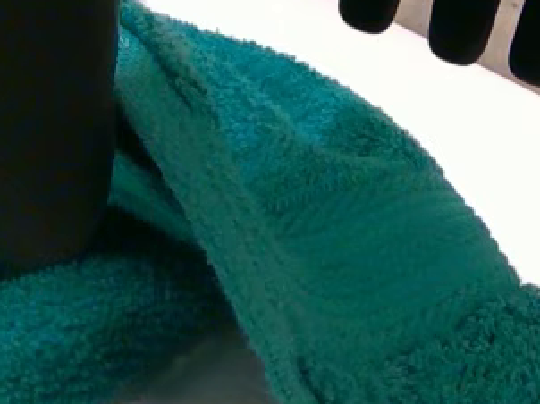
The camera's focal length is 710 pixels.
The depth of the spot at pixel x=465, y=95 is 46.5 cm.
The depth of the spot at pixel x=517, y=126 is 44.2 cm.
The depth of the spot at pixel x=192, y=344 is 14.1 cm.
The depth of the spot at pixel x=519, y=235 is 28.3 cm.
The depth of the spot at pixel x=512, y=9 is 55.7 cm.
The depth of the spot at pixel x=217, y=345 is 14.3 cm.
